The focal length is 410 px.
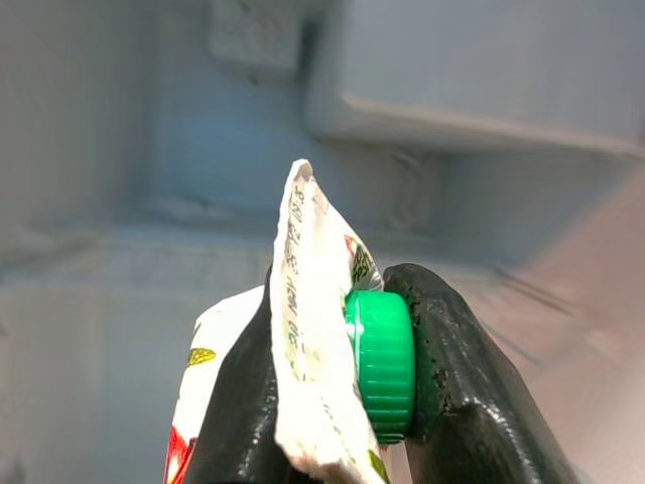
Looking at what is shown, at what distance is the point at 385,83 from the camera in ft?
0.673

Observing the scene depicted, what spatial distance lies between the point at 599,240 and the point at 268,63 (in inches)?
12.43

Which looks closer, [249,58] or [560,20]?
[560,20]

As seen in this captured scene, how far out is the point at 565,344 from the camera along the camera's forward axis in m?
0.265

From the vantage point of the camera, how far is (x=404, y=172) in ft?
1.535

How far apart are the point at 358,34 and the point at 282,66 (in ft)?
0.708

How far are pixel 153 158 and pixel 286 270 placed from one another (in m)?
0.410

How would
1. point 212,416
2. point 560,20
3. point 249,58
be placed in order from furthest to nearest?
1. point 249,58
2. point 560,20
3. point 212,416

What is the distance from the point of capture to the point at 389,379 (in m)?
0.066

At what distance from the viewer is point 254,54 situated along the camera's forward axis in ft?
1.281

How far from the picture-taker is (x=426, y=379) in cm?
6.3

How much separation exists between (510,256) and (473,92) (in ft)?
0.547

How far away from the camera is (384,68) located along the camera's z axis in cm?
20.3

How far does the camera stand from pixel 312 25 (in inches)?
15.55

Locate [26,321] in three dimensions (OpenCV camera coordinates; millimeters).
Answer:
(-161, 46, 222)

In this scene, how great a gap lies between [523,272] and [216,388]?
30.2cm

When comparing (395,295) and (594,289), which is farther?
(594,289)

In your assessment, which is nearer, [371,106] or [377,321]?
[377,321]

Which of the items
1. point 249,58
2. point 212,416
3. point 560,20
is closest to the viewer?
point 212,416

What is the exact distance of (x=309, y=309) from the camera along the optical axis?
2.65 inches

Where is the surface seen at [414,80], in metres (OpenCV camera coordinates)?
(0.048, -0.080, 0.206)

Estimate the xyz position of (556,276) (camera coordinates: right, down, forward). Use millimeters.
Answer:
(163, 27, 280)
